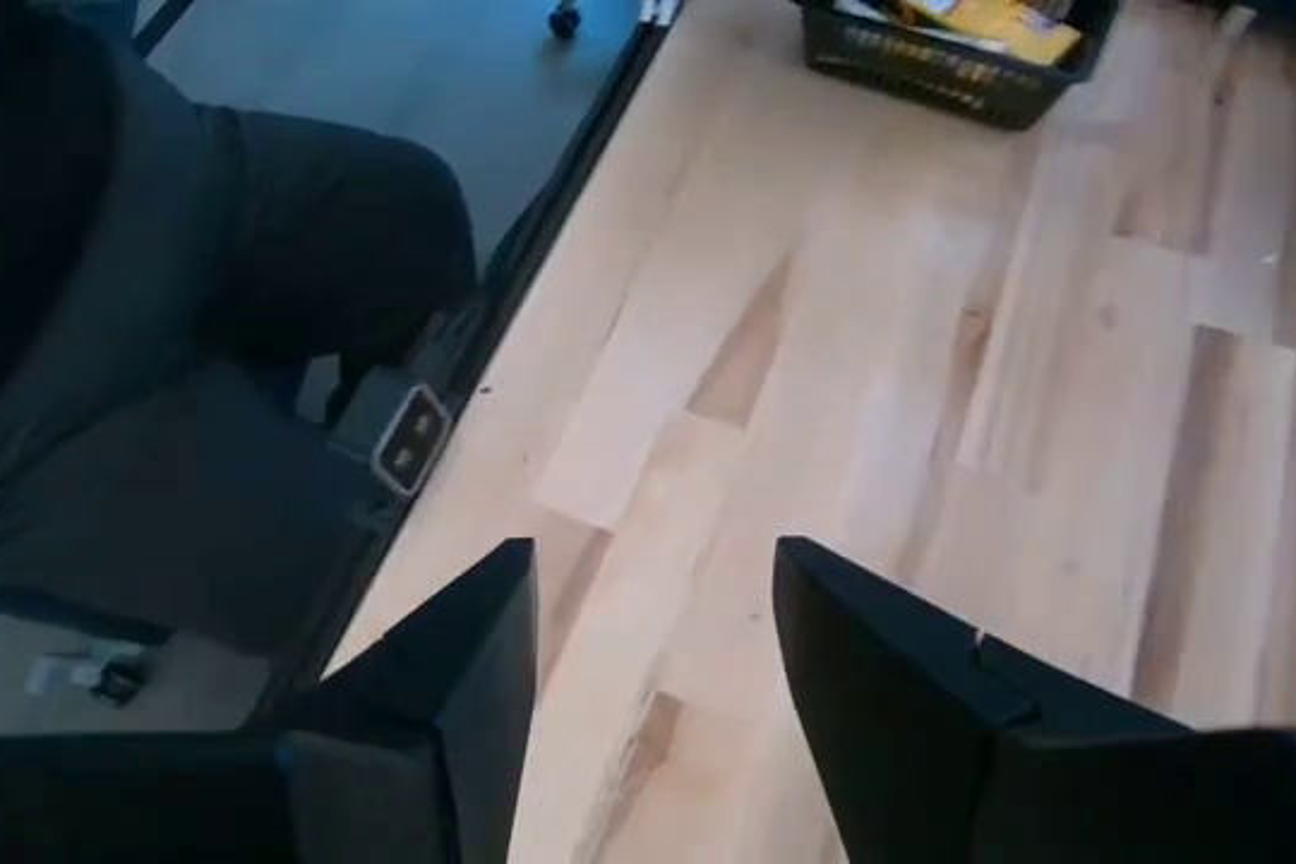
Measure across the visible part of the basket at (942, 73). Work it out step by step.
Physical span ~ 14.9 cm
Edge pixels: (807, 64), (1095, 64)
Apparent span = 1095 - 807 = 288 px
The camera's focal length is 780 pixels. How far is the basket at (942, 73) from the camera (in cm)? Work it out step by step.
Depth = focal length * physical span / apparent span = 780 * 14.9 / 288 = 40.4 cm
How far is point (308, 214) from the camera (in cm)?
69.9
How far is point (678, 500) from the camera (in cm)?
36.4
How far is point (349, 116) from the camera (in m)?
1.626
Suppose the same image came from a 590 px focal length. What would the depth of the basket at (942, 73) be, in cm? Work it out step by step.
Depth = focal length * physical span / apparent span = 590 * 14.9 / 288 = 30.5 cm
